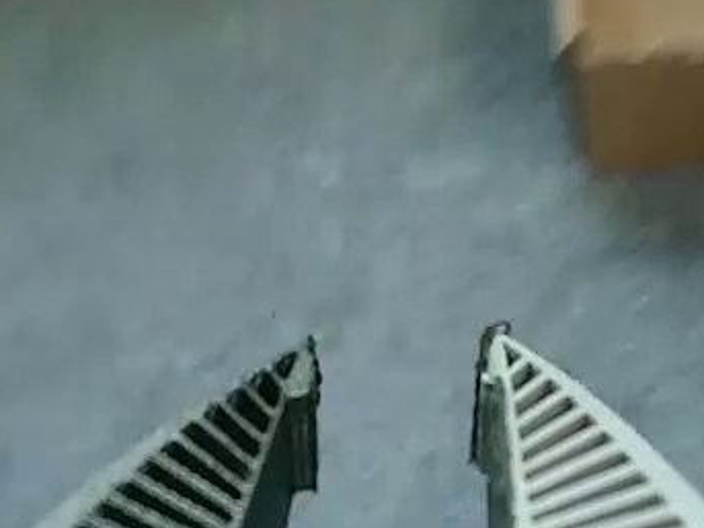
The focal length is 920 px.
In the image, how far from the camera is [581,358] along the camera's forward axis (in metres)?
0.228

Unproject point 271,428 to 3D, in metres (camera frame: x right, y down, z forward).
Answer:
(-0.010, 0.020, 0.113)

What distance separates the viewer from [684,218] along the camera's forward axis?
0.241 metres

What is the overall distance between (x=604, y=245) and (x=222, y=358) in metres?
0.109

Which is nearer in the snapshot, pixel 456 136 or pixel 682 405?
pixel 682 405

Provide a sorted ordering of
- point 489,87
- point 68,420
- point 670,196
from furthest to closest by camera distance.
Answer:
1. point 489,87
2. point 68,420
3. point 670,196

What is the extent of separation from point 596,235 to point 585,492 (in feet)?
0.510

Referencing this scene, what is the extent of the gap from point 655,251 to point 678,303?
0.053 ft

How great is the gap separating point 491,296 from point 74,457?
0.399ft

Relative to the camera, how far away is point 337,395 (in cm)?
24.4

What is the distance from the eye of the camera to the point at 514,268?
0.249m

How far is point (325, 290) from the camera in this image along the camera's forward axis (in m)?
0.264

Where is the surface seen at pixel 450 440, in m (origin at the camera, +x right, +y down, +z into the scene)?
(0.024, 0.043, 0.227)

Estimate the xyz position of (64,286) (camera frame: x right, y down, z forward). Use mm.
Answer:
(-91, 7, 296)

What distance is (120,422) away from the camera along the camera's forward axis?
261mm

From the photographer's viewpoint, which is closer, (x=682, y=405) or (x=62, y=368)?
(x=682, y=405)

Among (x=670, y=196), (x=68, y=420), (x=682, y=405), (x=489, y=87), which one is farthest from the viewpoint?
(x=489, y=87)

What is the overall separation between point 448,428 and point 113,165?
0.159 meters

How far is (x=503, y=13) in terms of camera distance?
0.306 meters

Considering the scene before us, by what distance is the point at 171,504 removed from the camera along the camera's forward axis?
0.097 metres

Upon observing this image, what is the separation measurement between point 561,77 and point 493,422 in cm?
18.9

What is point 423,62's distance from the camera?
304mm
